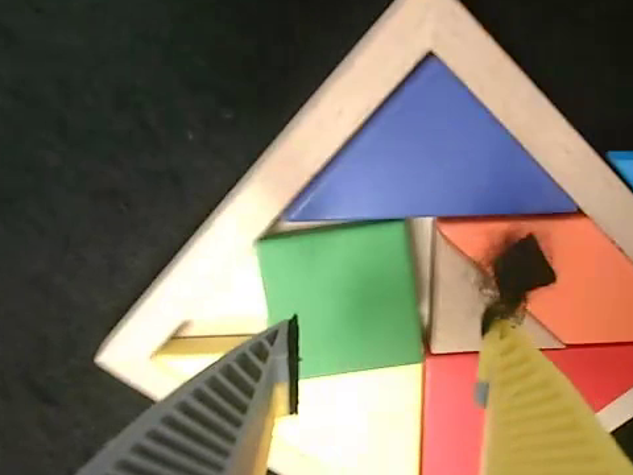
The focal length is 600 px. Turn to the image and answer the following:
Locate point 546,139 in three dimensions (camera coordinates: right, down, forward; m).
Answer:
(0.048, -0.020, 0.124)

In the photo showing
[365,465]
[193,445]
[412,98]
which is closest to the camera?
[193,445]

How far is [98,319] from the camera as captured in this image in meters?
0.153

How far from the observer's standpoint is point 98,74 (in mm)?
129

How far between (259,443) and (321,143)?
61 millimetres

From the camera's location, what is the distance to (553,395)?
0.099 m

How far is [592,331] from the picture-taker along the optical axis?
0.146 meters

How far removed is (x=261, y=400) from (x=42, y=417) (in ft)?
0.299

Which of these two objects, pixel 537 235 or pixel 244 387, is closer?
pixel 244 387

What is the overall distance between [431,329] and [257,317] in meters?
0.043

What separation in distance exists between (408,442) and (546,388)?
0.071 m

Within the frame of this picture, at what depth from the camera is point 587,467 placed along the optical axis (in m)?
0.083

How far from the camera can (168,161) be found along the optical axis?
137 mm

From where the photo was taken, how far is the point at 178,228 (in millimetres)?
145

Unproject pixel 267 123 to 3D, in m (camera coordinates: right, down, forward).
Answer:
(-0.011, -0.025, 0.133)

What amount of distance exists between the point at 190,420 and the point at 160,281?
0.176 ft

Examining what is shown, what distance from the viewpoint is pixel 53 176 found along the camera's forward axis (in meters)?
0.138

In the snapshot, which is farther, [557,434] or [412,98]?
[412,98]

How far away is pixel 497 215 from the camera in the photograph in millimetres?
132

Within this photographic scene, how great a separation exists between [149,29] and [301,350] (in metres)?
0.080

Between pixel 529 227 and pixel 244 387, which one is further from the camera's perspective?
pixel 529 227

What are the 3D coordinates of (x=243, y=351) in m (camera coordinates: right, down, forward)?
(-0.014, 0.021, 0.112)

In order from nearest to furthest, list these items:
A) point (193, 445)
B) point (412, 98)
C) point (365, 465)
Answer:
point (193, 445)
point (412, 98)
point (365, 465)
